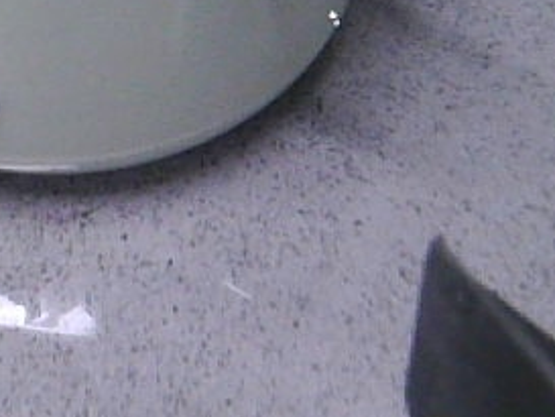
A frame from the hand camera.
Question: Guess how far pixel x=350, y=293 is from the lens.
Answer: 0.378 meters

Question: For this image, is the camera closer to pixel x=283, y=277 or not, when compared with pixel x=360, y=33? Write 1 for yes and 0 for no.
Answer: 1

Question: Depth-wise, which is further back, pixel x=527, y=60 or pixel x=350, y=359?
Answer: Pixel x=527, y=60

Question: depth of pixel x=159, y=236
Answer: 0.381 meters

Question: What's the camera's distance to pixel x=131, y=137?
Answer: 0.347 meters

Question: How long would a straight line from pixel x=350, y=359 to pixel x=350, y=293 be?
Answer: 0.025 meters

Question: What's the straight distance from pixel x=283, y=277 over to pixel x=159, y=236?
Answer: 0.048 meters

